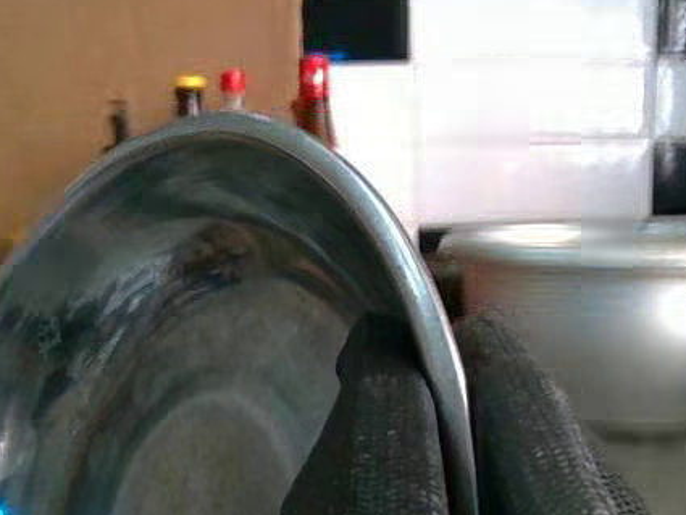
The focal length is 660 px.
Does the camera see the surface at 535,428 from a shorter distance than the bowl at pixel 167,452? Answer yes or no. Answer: yes
